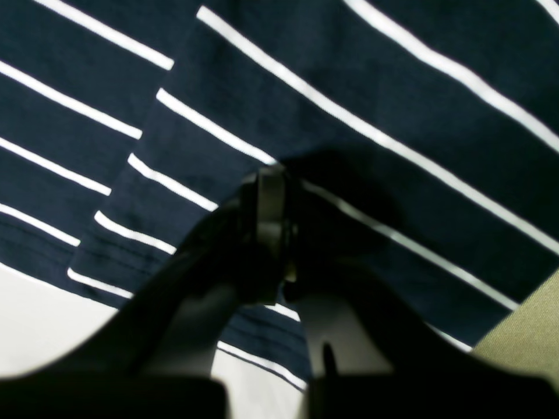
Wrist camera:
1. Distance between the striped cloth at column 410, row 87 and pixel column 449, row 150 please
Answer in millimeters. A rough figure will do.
29
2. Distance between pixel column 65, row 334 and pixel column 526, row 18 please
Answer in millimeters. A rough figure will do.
252
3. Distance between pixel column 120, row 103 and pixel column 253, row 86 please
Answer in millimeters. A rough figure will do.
56
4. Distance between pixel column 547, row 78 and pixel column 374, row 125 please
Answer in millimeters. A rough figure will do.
59
